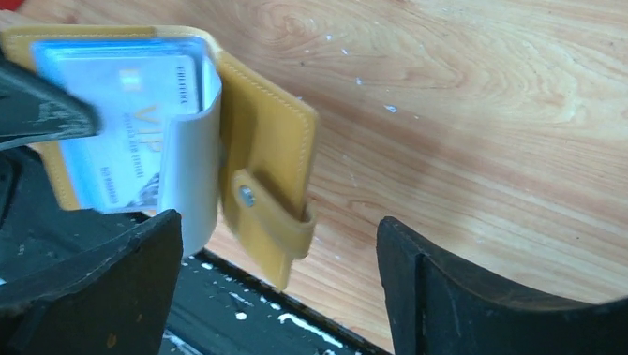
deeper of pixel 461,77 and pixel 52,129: pixel 461,77
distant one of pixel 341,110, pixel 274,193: pixel 341,110
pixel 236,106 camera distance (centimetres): 16.2
